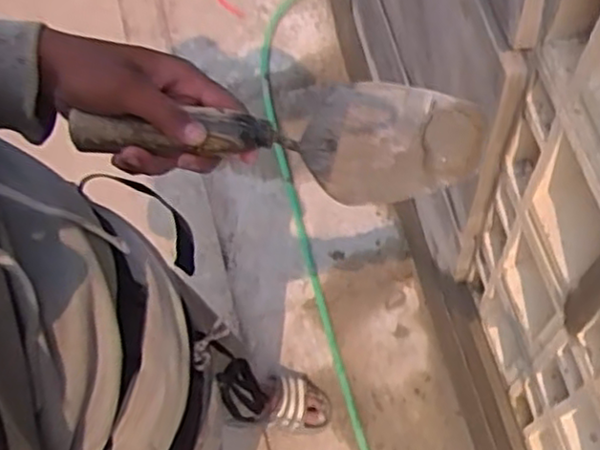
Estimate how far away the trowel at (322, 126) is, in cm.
49.5
